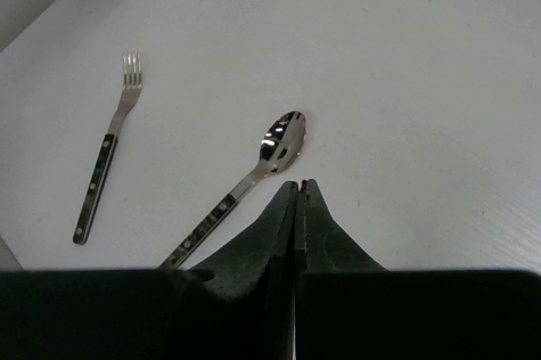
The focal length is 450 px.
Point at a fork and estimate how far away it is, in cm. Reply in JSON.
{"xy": [130, 59], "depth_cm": 52.3}
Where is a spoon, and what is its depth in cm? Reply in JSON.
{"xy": [283, 142], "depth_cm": 40.2}
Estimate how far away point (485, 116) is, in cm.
38.7
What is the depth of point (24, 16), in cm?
62.0
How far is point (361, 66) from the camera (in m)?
0.44
